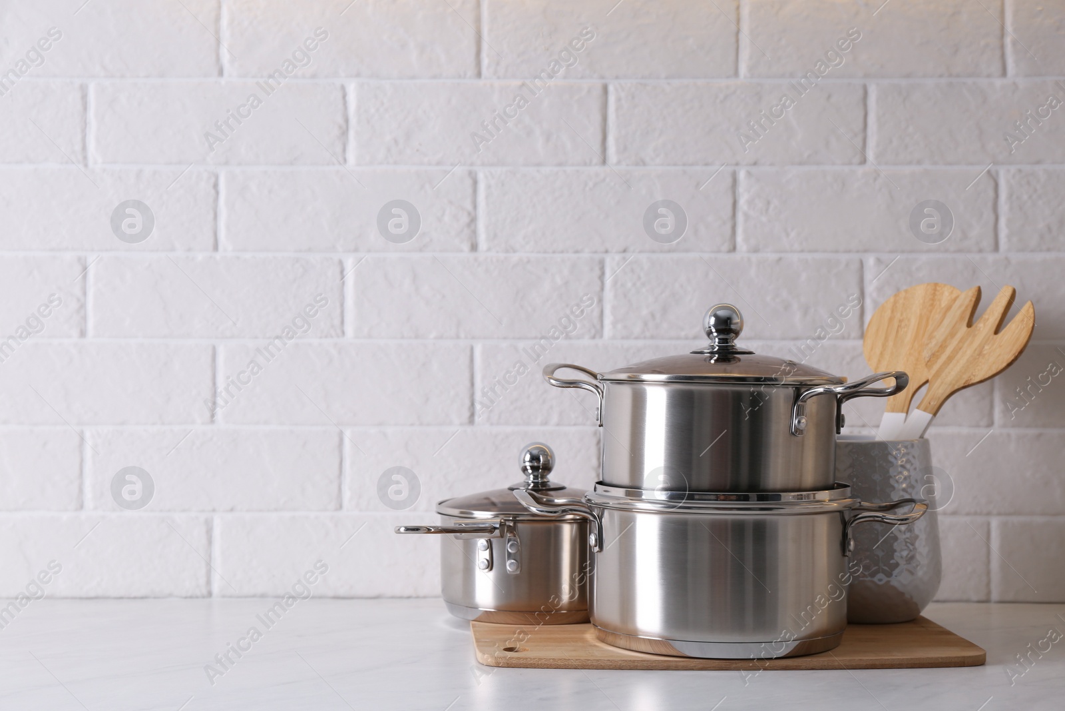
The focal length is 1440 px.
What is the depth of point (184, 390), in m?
1.469
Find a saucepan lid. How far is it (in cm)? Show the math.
Position in the image: (722, 359)
Edge pixels: (599, 374), (844, 378)
Apparent size = √((844 − 599)² + (378 − 374)²) = 245 px
Physical size ≈ 20.3 cm
Distance from the camera = focal length × physical size ÷ apparent size = 1440 × 20.3 ÷ 245 = 119.3 cm
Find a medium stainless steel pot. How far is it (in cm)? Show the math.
Position in the image: (722, 567)
Edge pixels: (514, 494), (914, 519)
Apparent size = √((914 − 514)² + (519 − 494)²) = 401 px
Physical size ≈ 32.7 cm
Distance from the camera = focal length × physical size ÷ apparent size = 1440 × 32.7 ÷ 401 = 117.4 cm
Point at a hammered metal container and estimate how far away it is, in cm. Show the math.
Position in the image: (887, 547)
Edge pixels: (887, 442), (896, 622)
Apparent size = √((896 − 887)² + (622 − 442)²) = 180 px
Physical size ≈ 16.4 cm
Distance from the camera = focal length × physical size ÷ apparent size = 1440 × 16.4 ÷ 180 = 131.2 cm
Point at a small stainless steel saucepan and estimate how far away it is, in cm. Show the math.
Position in the image: (514, 551)
Edge pixels: (444, 500), (587, 613)
Apparent size = √((587 − 444)² + (613 − 500)²) = 182 px
Physical size ≈ 16.4 cm
Distance from the camera = focal length × physical size ÷ apparent size = 1440 × 16.4 ÷ 182 = 129.8 cm
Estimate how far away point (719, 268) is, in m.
1.470
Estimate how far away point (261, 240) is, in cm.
147.4
